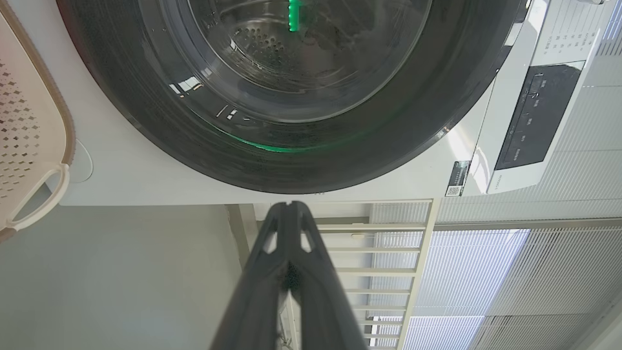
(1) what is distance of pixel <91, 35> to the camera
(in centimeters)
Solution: 31
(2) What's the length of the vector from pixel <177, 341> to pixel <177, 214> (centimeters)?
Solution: 41
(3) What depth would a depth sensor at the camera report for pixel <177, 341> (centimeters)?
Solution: 100
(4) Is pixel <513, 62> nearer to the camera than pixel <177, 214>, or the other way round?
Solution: pixel <513, 62>
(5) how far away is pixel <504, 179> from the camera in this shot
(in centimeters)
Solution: 49
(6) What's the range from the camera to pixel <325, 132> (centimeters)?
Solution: 40
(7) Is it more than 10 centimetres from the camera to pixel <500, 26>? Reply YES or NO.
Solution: YES
